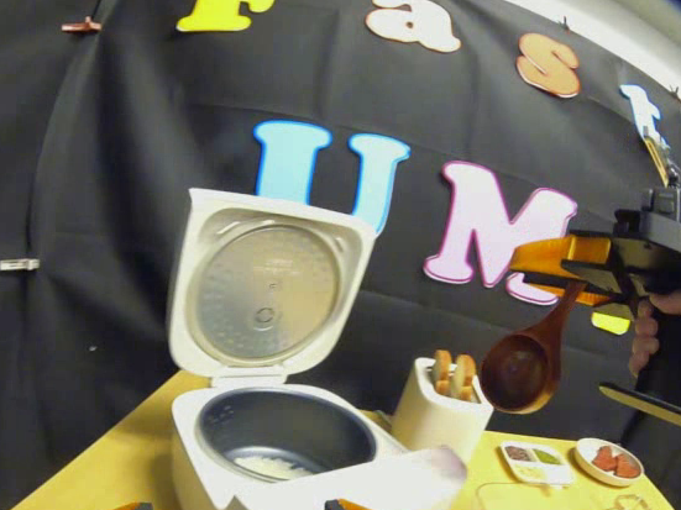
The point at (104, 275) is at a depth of 75.7cm.
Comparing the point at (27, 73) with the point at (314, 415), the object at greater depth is the point at (27, 73).
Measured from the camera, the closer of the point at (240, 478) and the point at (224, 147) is the point at (240, 478).
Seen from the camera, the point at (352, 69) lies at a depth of 82.3cm.
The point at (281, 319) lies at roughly 47.4cm from the camera.
